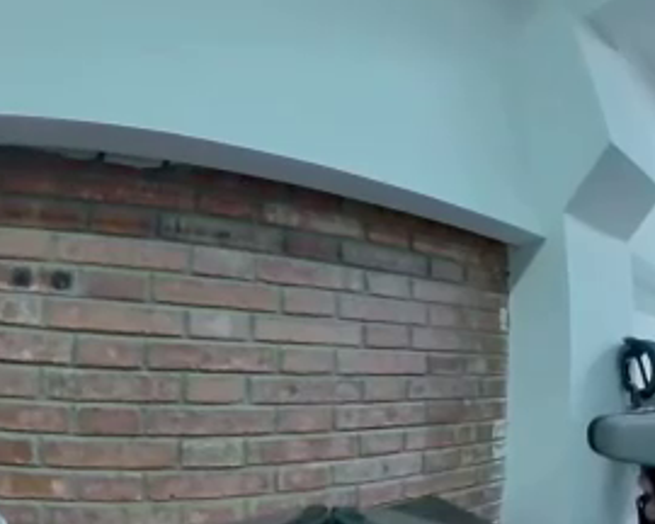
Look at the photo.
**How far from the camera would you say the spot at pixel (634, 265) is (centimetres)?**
116.2

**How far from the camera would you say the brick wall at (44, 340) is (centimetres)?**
51.5

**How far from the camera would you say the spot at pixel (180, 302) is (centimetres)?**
62.6

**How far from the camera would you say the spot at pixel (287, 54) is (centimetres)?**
67.7

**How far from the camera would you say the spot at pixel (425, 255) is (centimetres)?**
88.0

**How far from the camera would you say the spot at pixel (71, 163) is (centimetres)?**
59.9

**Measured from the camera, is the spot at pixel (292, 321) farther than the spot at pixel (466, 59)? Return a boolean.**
False

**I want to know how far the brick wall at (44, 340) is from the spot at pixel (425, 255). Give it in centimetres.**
81.1

